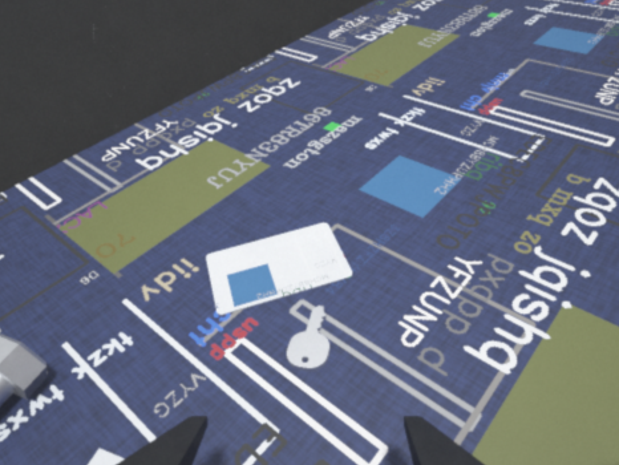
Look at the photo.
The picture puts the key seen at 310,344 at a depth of 257 mm.
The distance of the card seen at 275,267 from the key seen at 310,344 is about 66 mm.
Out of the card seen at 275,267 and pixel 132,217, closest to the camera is the card seen at 275,267.
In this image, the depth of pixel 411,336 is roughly 259 mm.
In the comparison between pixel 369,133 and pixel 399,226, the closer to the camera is pixel 399,226.
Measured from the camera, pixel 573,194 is 331 mm away.
